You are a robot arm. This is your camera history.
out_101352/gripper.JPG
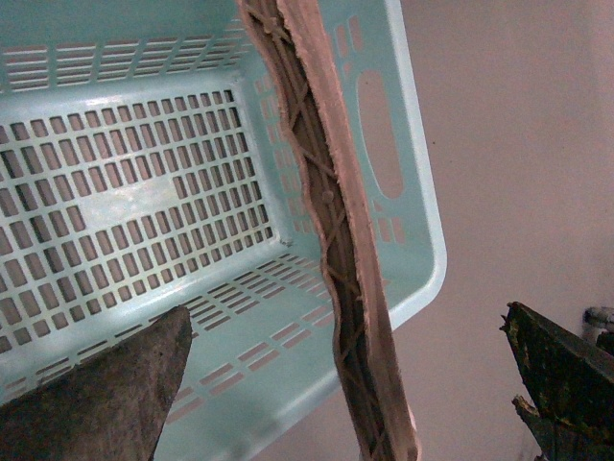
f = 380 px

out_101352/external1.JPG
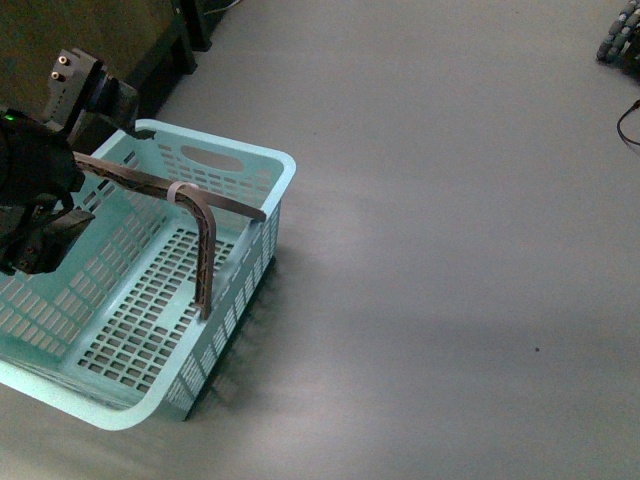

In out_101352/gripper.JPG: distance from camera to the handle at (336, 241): 10.3 centimetres
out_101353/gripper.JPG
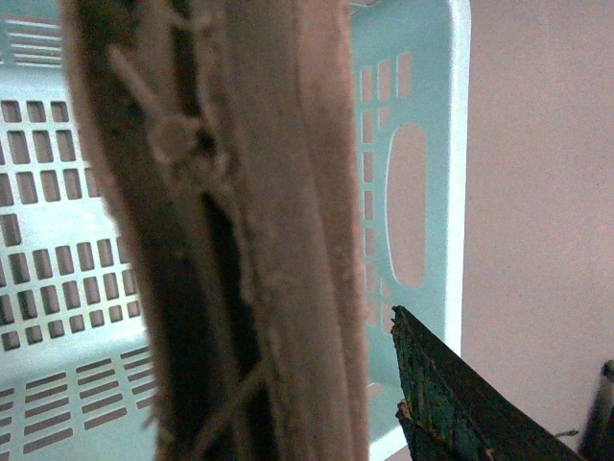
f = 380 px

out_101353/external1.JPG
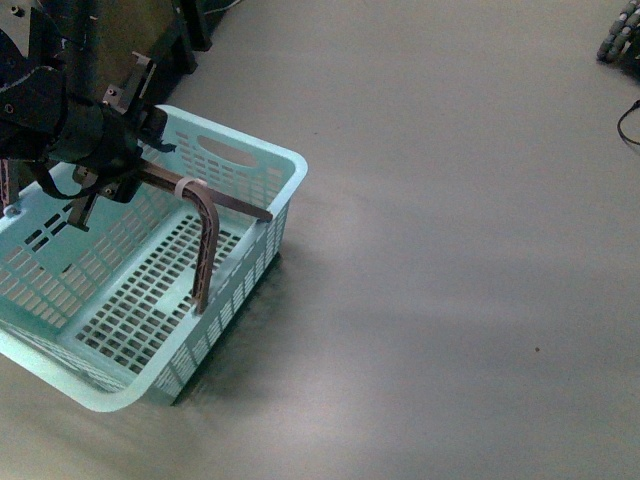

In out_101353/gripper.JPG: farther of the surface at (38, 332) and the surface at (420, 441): the surface at (38, 332)
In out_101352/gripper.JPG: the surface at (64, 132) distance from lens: 32.5 centimetres
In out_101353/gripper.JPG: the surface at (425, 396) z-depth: 7.8 centimetres
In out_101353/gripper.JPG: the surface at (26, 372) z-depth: 24.0 centimetres
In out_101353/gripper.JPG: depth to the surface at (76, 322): 26.0 centimetres
